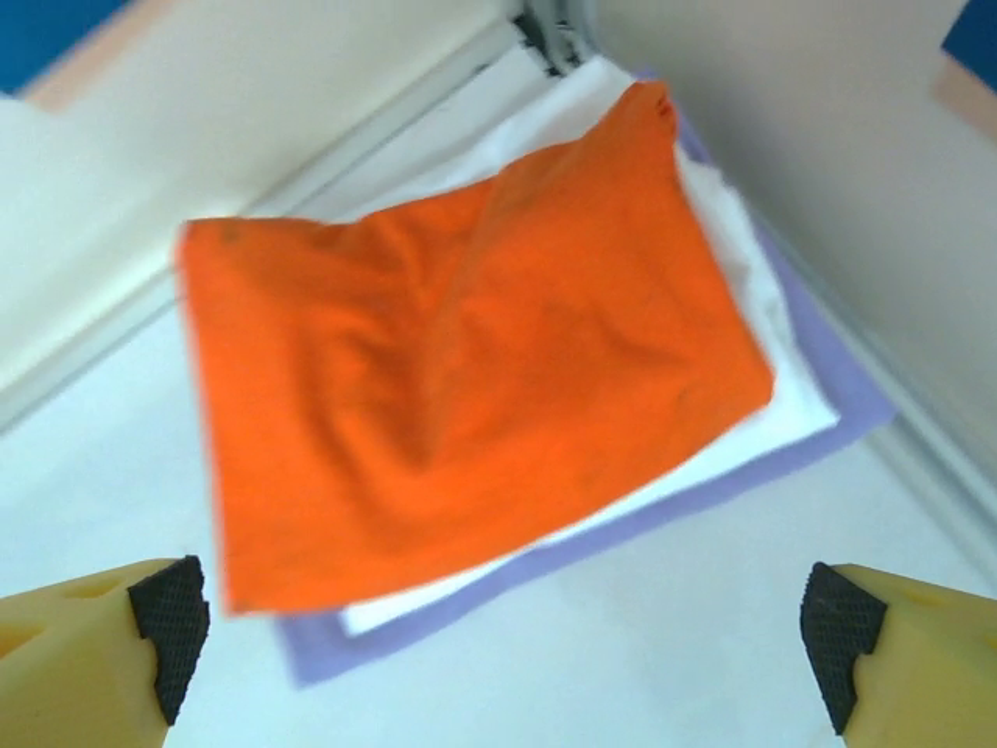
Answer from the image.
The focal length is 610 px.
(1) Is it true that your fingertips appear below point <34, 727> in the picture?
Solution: No
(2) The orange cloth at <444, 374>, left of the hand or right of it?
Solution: Left
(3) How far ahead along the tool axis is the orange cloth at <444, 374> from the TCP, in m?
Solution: Roughly 0.156 metres
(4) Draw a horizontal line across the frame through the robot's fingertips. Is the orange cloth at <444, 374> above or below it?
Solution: Above
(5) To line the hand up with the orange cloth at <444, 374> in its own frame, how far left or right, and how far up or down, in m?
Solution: Left: 0.024 metres / down: 0.042 metres
